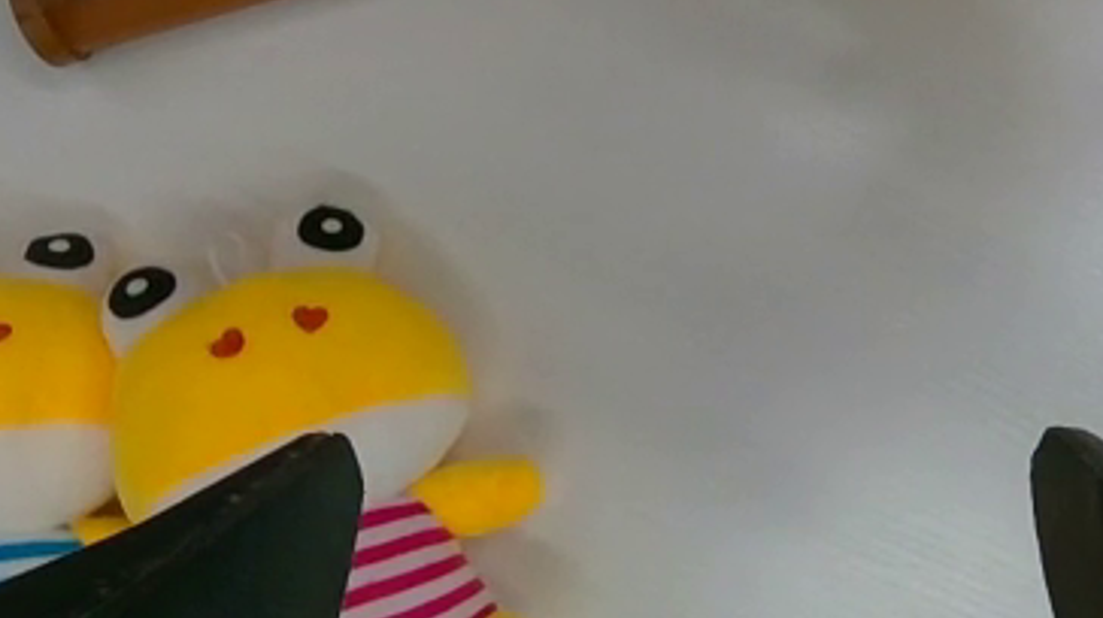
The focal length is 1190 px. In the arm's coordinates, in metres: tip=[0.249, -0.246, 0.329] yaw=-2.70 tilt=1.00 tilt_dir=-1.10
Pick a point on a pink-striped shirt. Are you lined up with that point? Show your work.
Pink-striped shirt: at (413, 604)
Where the gripper would land, going straight down: (738, 467)
Offset right in the picture ≈ -0.108 m
Offset up in the picture ≈ -0.045 m
Picture right, in the arm's axes = (cos(yaw), sin(yaw)) = (cos(-2.70), sin(-2.70)) = (-0.904, -0.427)
Picture up, in the arm's axes = (-sin(yaw), cos(yaw)) = (0.427, -0.904)
Move = offset right · picture right + offset up · picture up = -0.108 · (-0.904, -0.427) + (-0.045) · (0.427, -0.904) = (0.078, 0.087) m
New position = tip + move = (0.249, -0.246) + (0.078, 0.087) = (0.327, -0.159) m
Distance to move = √(0.078² + 0.087²) = 0.117 m
Lined up (within 0.02 m)? 0.117 ≥ 0.02, so no
